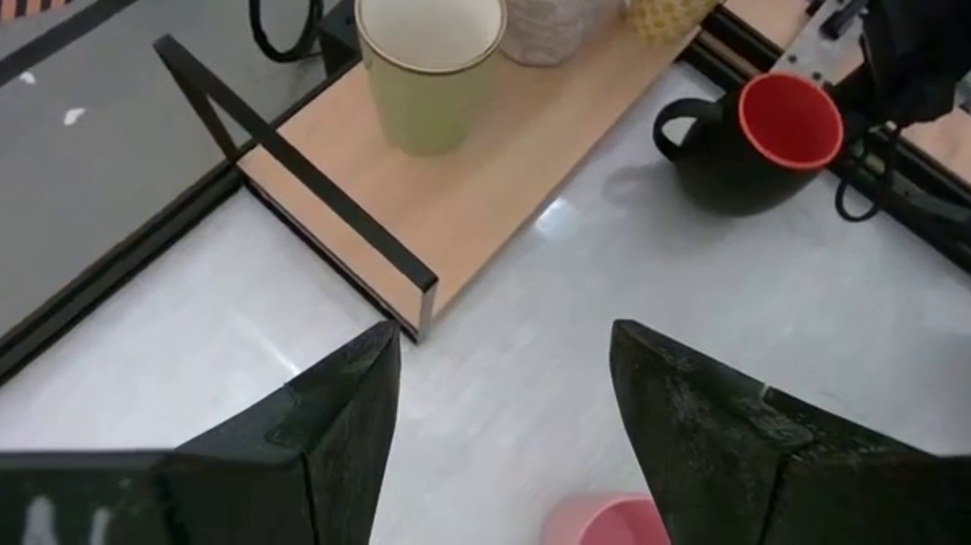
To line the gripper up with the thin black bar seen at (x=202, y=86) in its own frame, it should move 14.9 centimeters to the left and 4.8 centimeters up.
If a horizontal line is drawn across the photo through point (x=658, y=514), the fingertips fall above it.
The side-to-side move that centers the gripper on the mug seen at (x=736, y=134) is 20.0 centimeters to the right.
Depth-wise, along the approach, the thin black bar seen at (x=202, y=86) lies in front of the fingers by 19.3 centimeters.
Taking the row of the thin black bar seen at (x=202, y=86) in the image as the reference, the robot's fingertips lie below it.
